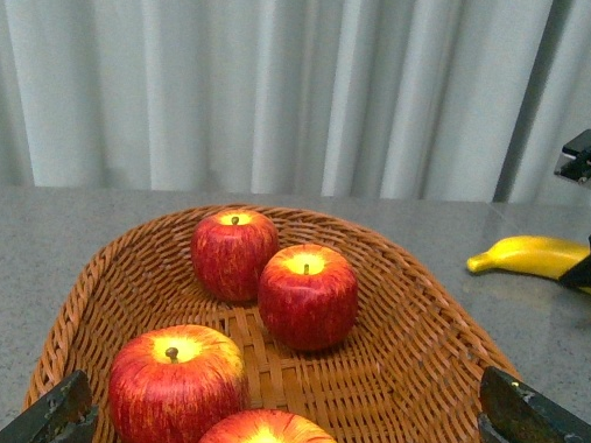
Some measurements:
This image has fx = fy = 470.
How far ahead, along the approach direction, is the wicker basket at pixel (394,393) from the gripper fingers? (in cm) Tell me briefly. -> Approx. 13.9 cm.
Which side of the fingers is the red apple at pixel (233,241) on, and how far over? (in cm) Answer in a sentence. -> My estimate is 0.9 cm to the left.
How far should you strafe to line up with the wicker basket? (in cm) Tell me briefly. -> Around 9.2 cm to the right.
How far must I push the gripper forward so the fingertips line up with the red apple at pixel (233,241)? (in cm) Tell me briefly. -> Approx. 23.4 cm.
Is the wicker basket higher or lower than the gripper's aim point in the wrist camera, and by what distance? (in cm) Tell me briefly. -> A correction of 14.0 cm down.
